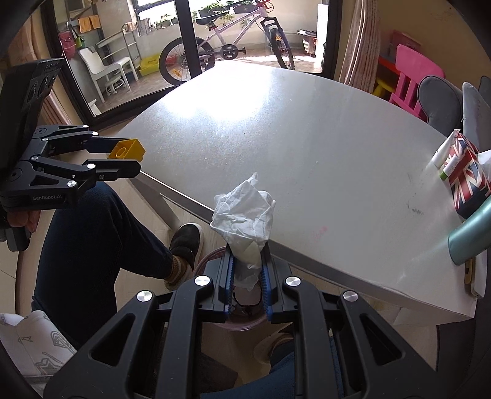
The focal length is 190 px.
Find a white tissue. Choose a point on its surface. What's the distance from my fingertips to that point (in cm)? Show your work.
Where the fingertips would meet: pixel (247, 251), depth: about 12.9 cm
White tissue: pixel (242, 215), depth: about 11.4 cm
Forward = object depth - fingertip depth = 11.4 - 12.9 = -1.5 cm
Right of the fingertips: about -0.3 cm
Down from the fingertips: about -2.7 cm
Straight-line distance = sqrt(forward^2 + right^2 + down^2) = sqrt((-1.5)^2 + (-0.3)^2 + (-2.7)^2) = 3.1 cm
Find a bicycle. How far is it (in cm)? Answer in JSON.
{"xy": [172, 61], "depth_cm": 122.8}
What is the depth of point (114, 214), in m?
0.250
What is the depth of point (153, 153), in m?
0.309
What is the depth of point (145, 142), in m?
0.332
